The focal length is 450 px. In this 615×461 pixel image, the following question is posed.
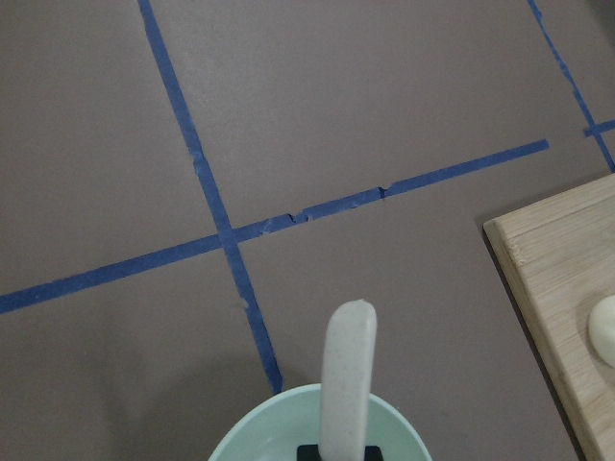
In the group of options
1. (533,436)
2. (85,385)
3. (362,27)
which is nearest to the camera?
(85,385)

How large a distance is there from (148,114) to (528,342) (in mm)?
333

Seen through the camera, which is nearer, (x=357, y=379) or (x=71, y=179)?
(x=357, y=379)

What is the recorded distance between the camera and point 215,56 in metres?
0.33

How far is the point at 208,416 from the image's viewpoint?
0.26m

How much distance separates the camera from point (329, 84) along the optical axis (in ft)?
1.17

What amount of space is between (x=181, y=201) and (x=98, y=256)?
0.06 metres

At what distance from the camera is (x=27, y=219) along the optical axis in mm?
260

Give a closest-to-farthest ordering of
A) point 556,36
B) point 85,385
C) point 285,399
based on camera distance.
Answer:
point 285,399, point 85,385, point 556,36

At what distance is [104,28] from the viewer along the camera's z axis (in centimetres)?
30.7

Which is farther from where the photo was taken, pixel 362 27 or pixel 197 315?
pixel 362 27

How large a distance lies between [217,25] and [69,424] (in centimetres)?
28.5

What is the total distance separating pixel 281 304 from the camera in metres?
0.30

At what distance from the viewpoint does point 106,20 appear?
12.17 inches

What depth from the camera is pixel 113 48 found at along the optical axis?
0.31m

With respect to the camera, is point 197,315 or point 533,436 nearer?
point 197,315

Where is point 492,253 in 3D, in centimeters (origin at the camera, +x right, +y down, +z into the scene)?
(15.1, 1.6, 36.7)

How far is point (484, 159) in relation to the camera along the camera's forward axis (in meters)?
0.39

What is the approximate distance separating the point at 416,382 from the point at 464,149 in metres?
0.20

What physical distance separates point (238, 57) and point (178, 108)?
6.5cm

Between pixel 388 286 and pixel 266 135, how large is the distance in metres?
0.14

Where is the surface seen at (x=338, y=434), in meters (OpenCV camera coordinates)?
(0.009, 0.059, 0.130)

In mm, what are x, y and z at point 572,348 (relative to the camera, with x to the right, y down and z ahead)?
(205, 90, 347)
